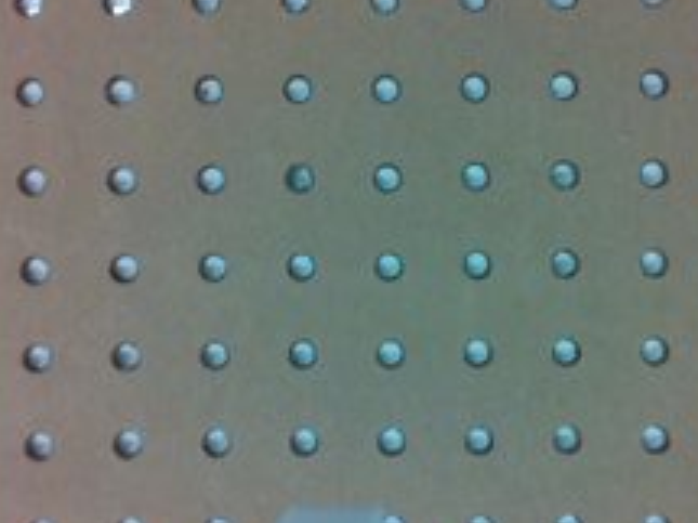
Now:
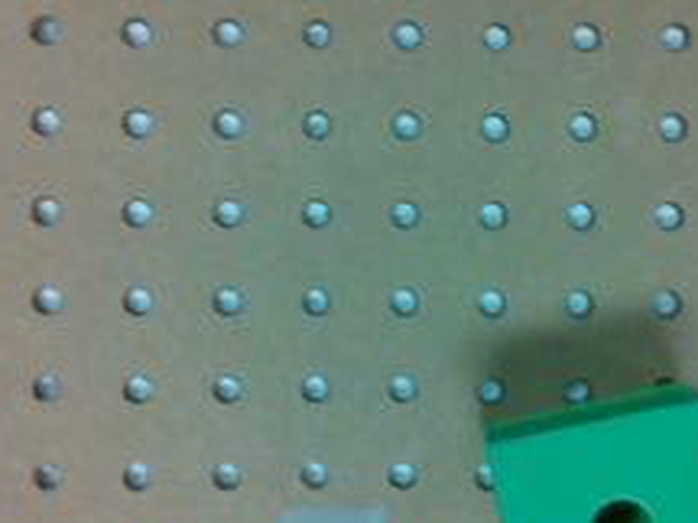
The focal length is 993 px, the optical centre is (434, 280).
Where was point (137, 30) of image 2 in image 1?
[387, 176]
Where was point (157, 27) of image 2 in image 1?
[407, 172]
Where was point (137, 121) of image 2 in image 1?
[388, 264]
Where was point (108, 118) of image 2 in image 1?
[362, 262]
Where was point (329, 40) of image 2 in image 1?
[575, 179]
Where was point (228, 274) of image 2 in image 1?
[481, 413]
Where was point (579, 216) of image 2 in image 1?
out of view
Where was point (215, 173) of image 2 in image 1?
[466, 314]
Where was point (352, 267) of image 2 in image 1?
[602, 405]
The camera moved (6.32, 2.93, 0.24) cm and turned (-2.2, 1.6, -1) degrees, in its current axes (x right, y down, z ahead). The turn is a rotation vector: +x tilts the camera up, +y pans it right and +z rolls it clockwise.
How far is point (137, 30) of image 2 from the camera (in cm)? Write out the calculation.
Same point in image 1: (387, 176)
Lens distortion: small
Without the rotation = (387, 176) rotated by (2.2, -1.6, 1) degrees = (361, 136)
Disparity in x = 361 - 137 = 224 px
Pixels from centre = 361 - 434 = -73 px
Depth = (focal length * move right - pixels from centre * move ahead) / disparity = (993 * 6.32 - (-73) * 0.24) / 224 = (6275.76 - (-17.52)) / 224 = 6293.28 / 224 = 28.1 cm
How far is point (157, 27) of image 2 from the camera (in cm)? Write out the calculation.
Same point in image 1: (407, 172)
Lens distortion: small
Without the rotation = (407, 172) rotated by (2.2, -1.6, 1) degrees = (381, 132)
Disparity in x = 381 - 157 = 224 px
Pixels from centre = 381 - 434 = -53 px
Depth = (focal length * move right - pixels from centre * move ahead) / disparity = (993 * 6.32 - (-53) * 0.24) / 224 = (6275.76 - (-12.72)) / 224 = 6288.48 / 224 = 28.1 cm
